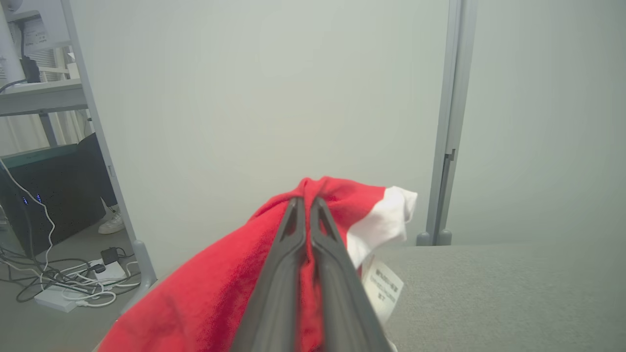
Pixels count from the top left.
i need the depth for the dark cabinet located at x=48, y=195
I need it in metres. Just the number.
1.121

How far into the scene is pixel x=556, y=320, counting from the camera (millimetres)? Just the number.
287

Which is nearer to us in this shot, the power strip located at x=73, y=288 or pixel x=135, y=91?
pixel x=135, y=91

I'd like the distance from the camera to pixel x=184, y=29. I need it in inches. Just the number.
23.4

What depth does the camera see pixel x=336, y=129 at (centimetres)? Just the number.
67.0

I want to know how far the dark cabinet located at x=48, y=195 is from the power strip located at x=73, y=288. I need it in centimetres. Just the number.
53.1

